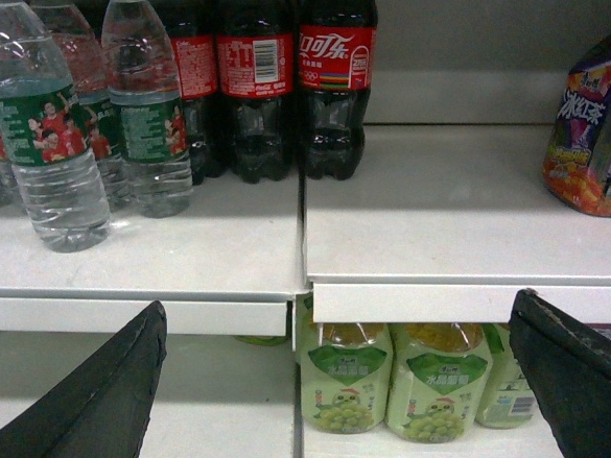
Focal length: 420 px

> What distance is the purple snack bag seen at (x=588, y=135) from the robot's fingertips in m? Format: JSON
{"estimate_m": 0.390}
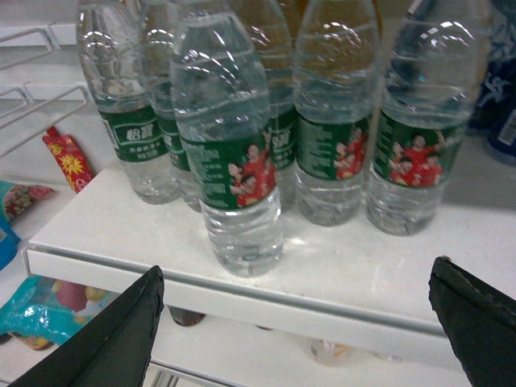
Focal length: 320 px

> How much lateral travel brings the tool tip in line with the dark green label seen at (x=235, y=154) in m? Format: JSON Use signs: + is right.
{"right_m": -0.027}
